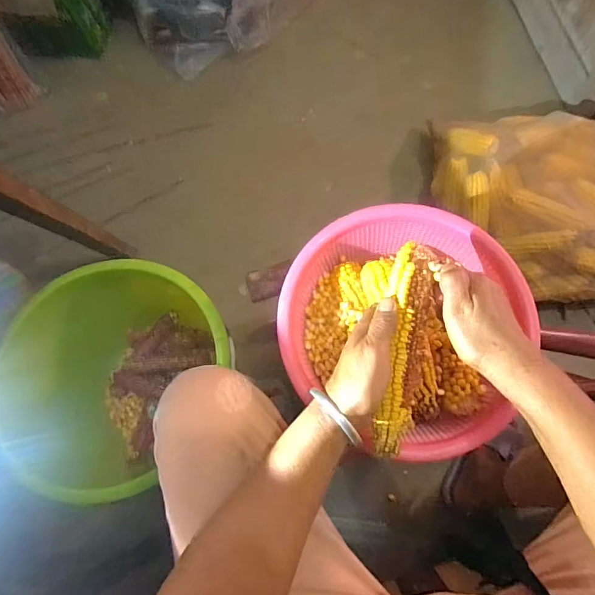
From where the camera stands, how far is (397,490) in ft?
2.70

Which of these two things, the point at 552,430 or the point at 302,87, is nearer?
the point at 552,430

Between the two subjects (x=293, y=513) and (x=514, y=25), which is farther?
(x=514, y=25)

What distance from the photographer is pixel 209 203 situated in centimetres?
103.3

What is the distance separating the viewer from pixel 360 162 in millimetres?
1076

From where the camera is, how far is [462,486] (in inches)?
30.65

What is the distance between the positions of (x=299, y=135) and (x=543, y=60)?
2.441 feet

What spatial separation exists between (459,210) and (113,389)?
835 mm

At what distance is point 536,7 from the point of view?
43.09 inches

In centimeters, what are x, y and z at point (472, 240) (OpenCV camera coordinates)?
(20.8, -6.8, 46.6)

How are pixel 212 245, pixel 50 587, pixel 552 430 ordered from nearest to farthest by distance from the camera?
pixel 552 430 → pixel 50 587 → pixel 212 245

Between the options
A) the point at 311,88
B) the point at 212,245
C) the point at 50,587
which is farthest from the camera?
the point at 311,88

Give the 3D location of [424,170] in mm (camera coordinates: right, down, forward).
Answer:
(334, -338, 1024)

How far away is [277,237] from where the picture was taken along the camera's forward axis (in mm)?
1035

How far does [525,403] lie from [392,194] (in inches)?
31.93

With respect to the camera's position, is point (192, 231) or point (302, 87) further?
point (302, 87)

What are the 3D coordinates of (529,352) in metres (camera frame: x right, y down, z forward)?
(0.191, 0.044, 0.325)

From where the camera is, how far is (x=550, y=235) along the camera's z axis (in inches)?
30.77

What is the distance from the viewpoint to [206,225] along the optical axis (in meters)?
1.02

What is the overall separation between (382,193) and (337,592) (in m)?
0.88

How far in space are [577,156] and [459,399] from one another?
72.3 cm

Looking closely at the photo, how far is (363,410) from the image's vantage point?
13.14 inches

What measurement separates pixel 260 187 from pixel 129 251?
38.1 cm
